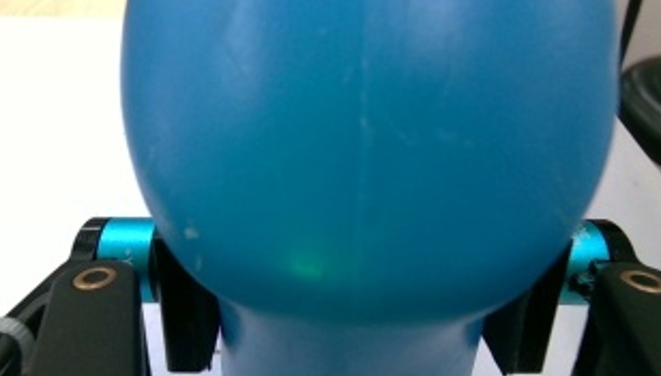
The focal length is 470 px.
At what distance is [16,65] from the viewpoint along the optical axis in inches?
12.28

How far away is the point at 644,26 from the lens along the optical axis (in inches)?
75.84

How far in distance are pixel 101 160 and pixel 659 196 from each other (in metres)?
0.309

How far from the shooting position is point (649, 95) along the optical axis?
0.680 m

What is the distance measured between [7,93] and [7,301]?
0.167m

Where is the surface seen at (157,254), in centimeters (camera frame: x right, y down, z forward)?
(-3.1, 1.2, 8.1)

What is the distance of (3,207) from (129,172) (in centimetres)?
6.3

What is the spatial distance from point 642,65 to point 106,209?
0.789 metres

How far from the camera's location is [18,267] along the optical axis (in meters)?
0.200

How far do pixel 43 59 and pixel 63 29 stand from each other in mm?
47

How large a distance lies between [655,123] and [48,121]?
72.4 centimetres

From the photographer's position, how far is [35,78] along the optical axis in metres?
0.302

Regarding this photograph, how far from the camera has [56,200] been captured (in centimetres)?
22.9

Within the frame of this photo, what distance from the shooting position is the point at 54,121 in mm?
273

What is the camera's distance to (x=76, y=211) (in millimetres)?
225

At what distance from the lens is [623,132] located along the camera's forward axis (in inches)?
12.09

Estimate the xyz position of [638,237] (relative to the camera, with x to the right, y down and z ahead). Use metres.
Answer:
(0.154, 0.025, 0.243)

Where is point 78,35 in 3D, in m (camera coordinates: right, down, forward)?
(-0.196, -0.118, 0.346)
